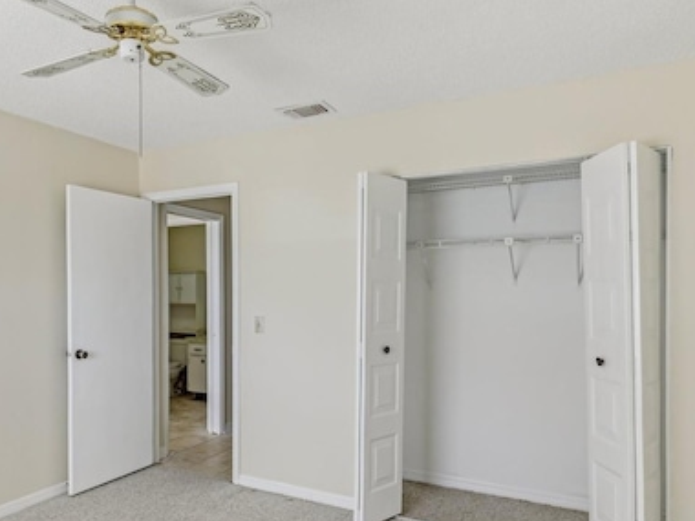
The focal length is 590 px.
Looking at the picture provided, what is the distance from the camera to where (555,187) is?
4.06m

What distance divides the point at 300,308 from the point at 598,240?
1.79m

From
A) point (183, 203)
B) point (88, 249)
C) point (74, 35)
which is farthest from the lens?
point (183, 203)

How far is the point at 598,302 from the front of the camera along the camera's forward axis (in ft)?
10.2

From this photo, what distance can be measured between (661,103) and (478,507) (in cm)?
251

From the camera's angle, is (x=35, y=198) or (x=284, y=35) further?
(x=35, y=198)

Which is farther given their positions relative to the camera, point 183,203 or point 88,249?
point 183,203

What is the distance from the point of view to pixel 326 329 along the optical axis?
3892mm

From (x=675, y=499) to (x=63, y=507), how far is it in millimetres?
3371

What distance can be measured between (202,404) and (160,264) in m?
2.65

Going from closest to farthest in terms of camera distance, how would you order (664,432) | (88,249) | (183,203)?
(664,432), (88,249), (183,203)

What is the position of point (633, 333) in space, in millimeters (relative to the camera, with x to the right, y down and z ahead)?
(1244, 332, 2858)

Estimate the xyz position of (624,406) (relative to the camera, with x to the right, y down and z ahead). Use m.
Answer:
(1.22, 0.67, 2.88)

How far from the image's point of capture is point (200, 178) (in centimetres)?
431

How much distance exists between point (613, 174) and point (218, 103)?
210cm

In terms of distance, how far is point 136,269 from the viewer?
13.9ft

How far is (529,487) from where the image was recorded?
406cm

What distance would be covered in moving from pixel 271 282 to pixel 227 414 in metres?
2.14

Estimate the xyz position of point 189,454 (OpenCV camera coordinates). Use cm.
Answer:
(-132, 162, 473)

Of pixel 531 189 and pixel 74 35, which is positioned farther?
pixel 531 189

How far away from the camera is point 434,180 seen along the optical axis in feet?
13.2

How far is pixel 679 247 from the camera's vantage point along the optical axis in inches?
123

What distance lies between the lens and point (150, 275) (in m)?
4.41
